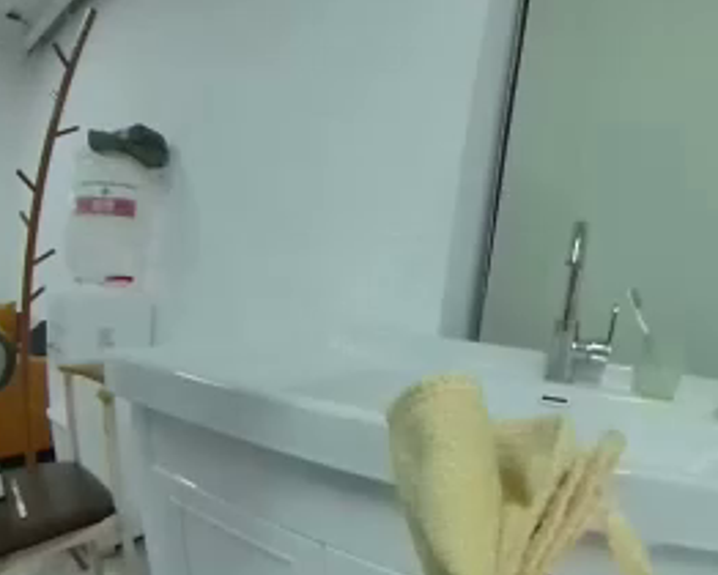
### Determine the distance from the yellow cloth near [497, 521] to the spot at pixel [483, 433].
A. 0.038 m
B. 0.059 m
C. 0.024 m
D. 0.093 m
C

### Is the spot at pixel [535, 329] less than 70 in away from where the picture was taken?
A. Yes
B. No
A

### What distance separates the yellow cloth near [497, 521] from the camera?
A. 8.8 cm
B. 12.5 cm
A

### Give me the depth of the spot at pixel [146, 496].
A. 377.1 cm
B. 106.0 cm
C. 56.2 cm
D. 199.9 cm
C

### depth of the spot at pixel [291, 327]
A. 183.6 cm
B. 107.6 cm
B

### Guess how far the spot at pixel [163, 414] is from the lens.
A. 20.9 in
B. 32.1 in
A

